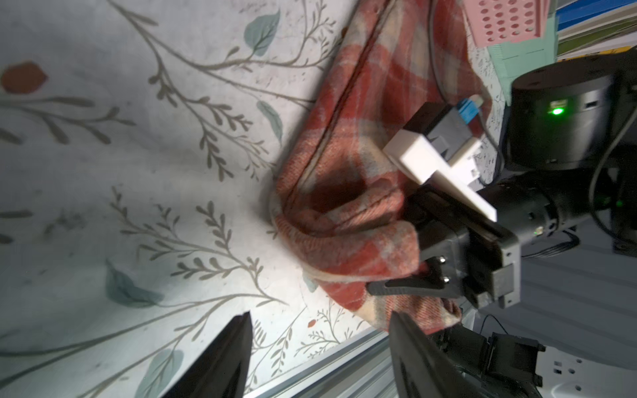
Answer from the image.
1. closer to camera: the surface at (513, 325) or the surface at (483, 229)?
the surface at (483, 229)
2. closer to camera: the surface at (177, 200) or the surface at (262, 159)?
the surface at (177, 200)
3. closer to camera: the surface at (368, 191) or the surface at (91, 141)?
the surface at (91, 141)
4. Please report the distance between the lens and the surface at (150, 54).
9.2 cm
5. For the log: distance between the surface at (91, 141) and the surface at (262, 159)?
7.2 cm
